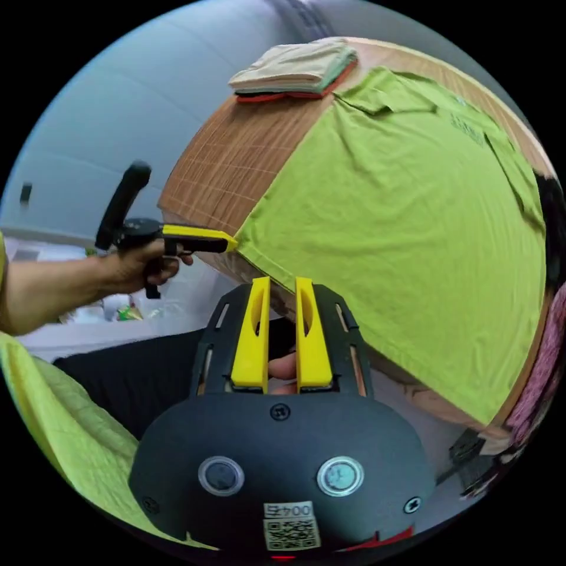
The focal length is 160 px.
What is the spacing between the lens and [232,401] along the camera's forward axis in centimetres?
4.7

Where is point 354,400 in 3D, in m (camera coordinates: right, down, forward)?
(0.024, 0.039, 0.046)

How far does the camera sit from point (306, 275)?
0.877 feet

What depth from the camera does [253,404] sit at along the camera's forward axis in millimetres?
46

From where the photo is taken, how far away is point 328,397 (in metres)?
0.05

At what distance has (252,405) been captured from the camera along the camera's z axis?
0.05 metres

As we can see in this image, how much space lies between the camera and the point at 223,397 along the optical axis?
4.8cm

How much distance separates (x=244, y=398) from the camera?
48mm

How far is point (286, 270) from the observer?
0.28m

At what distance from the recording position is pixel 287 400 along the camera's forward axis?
0.157ft

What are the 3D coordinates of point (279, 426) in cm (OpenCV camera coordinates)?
(-0.2, 4.3, 4.1)
